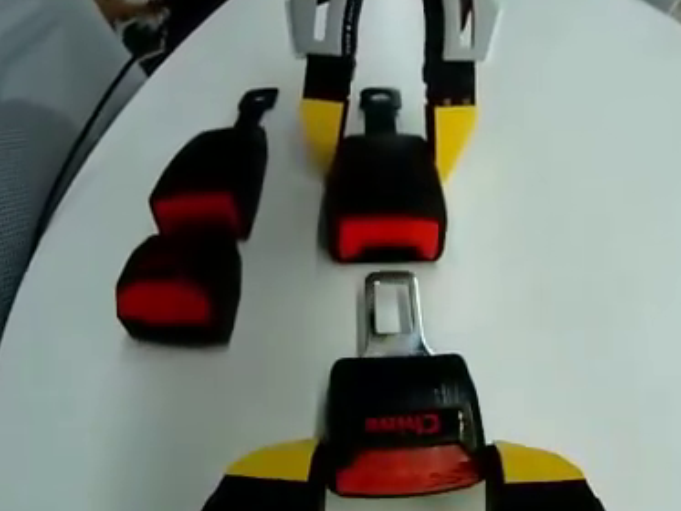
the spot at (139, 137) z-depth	26.5 centimeters
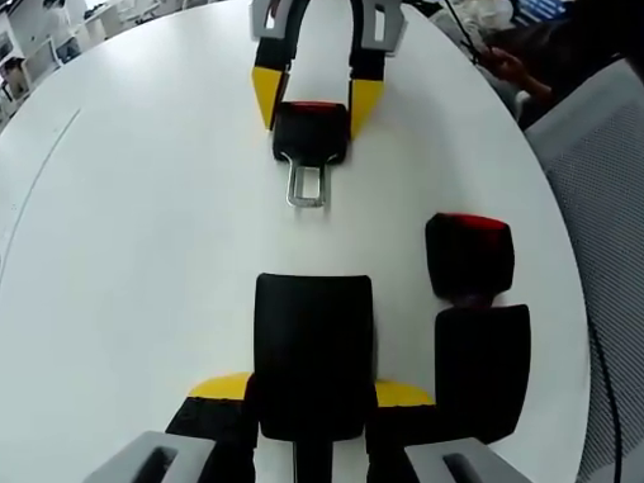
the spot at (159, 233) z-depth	15.3 centimeters
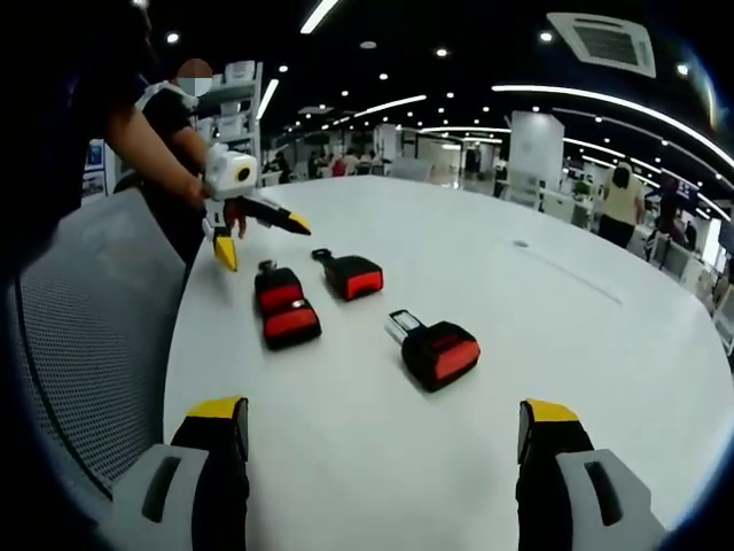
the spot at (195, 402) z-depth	14.0 centimeters
